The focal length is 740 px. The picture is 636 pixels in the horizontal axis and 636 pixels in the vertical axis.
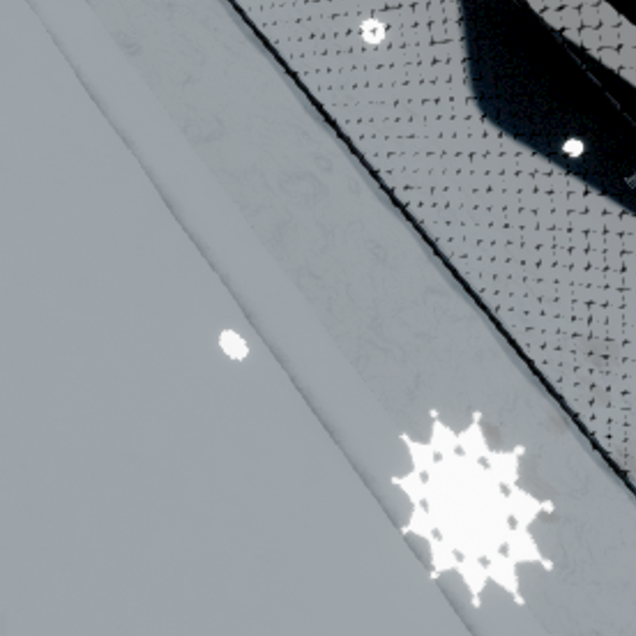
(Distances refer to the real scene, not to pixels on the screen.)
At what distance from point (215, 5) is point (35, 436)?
3.27 metres

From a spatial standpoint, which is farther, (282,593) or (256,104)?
(256,104)

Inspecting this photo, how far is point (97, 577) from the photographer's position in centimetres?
250

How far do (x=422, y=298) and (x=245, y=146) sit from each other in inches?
54.8

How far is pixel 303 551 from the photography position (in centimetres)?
302

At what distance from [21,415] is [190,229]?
1218mm

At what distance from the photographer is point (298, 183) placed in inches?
170

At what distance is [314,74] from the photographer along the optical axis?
4940 millimetres

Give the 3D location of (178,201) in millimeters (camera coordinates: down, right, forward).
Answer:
(-566, -671, 3431)

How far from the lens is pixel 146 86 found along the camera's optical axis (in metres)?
3.67

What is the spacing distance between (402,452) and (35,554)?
172 centimetres

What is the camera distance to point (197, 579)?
2.71m

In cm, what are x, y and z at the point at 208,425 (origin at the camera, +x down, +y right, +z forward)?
(42, -45, 301)

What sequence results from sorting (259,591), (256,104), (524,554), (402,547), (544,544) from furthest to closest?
1. (256,104)
2. (544,544)
3. (402,547)
4. (259,591)
5. (524,554)

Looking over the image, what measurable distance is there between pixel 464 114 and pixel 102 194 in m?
3.90

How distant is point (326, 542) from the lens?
122 inches

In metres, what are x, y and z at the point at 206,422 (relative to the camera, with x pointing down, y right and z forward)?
(0.41, -0.46, 3.01)

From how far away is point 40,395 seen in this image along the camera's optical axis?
8.74ft

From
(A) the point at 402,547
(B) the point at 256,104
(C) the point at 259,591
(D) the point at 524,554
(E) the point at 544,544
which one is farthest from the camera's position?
(B) the point at 256,104

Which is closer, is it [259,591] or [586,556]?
[259,591]

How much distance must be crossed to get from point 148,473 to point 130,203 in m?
1.24

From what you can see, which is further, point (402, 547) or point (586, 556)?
point (586, 556)

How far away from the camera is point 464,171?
5727 mm
